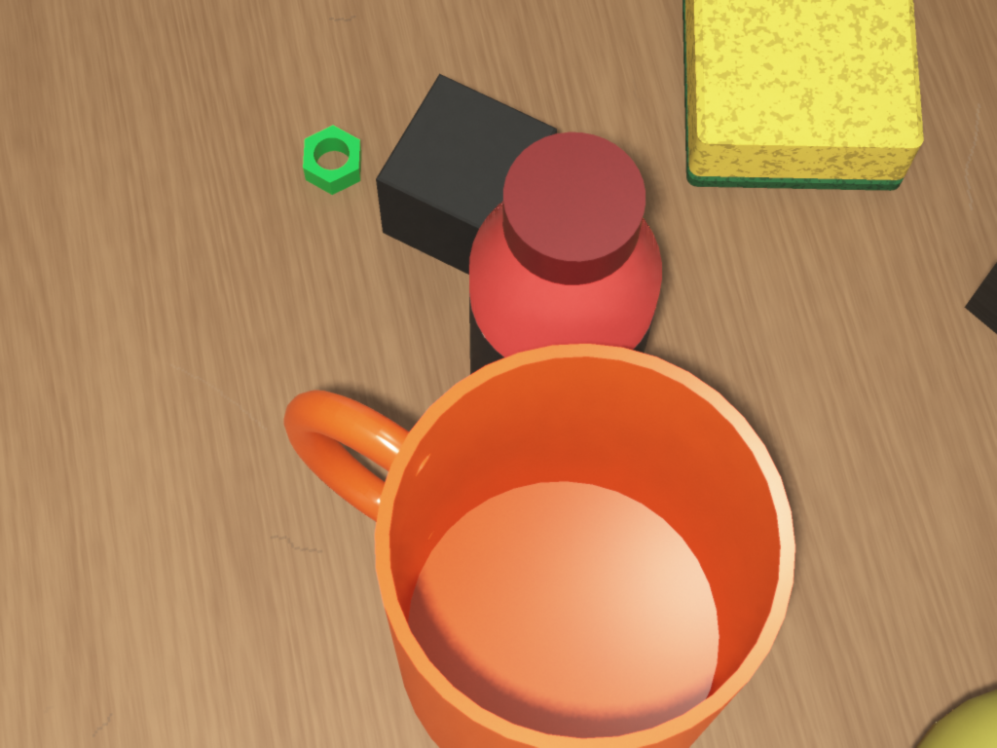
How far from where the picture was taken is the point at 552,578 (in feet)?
1.50

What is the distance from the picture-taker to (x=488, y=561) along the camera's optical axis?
45.8 cm

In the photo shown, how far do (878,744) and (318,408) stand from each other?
17.6 centimetres

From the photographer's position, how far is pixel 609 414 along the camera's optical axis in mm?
408

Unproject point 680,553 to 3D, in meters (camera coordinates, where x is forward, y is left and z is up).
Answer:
(0.459, -0.049, -0.048)

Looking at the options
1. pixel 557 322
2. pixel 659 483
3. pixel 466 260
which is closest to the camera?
pixel 557 322

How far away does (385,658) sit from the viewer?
1.486 feet

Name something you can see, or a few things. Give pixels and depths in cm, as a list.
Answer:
- nut [329,144]: 49.9 cm
- mug [567,547]: 46.0 cm

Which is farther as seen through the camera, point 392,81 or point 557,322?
point 392,81

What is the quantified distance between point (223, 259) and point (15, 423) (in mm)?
74

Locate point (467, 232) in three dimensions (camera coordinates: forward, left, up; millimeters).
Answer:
(462, 8, 38)

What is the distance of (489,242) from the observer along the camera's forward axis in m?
0.39

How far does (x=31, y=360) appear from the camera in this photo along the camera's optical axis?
0.48 metres

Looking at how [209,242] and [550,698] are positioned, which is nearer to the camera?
[550,698]

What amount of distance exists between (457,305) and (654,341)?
2.24 inches

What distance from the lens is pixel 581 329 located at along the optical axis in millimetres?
381

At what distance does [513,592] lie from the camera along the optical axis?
45.5 centimetres

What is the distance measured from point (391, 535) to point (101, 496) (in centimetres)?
13.2
